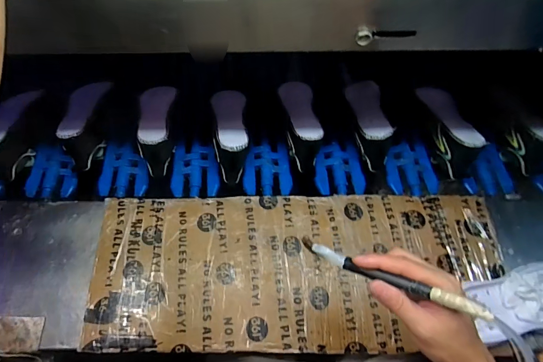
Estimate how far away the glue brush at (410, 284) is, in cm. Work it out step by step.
Edge pixels: (305, 246), (495, 317)
True span across the view ≈ 20.6 cm
Span in the image = √((495 - 305)² + (317 - 246)²) = 203 px
Focal length ≈ 350 px
Distance from the camera = focal length × true span / span in the image = 350 × 20.6 / 203 = 35.5 cm
